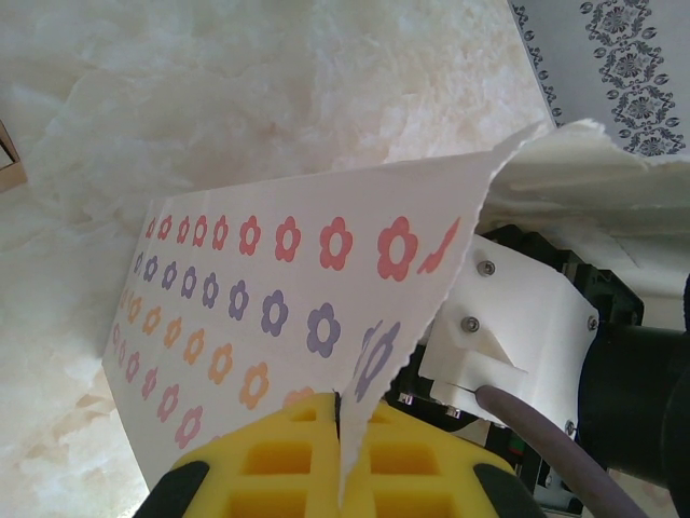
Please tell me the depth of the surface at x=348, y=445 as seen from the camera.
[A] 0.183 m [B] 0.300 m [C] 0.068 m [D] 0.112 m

[C] 0.068 m

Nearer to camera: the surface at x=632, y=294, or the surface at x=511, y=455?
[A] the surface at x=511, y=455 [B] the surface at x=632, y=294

[A] the surface at x=511, y=455

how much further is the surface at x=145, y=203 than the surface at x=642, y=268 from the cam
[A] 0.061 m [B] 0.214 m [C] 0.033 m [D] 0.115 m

[D] 0.115 m

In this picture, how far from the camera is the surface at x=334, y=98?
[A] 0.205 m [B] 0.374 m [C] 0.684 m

[B] 0.374 m

